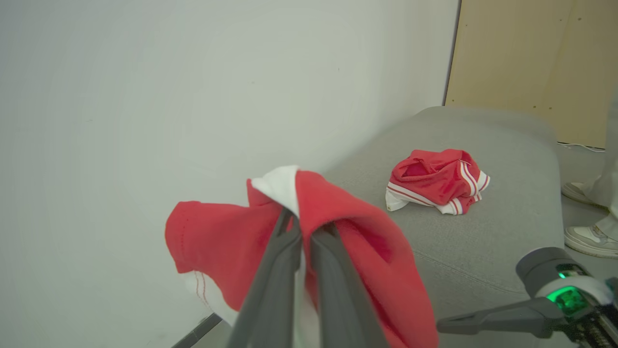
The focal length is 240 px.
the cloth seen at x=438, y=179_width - 10.3 cm
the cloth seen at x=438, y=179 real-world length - 18.5 cm
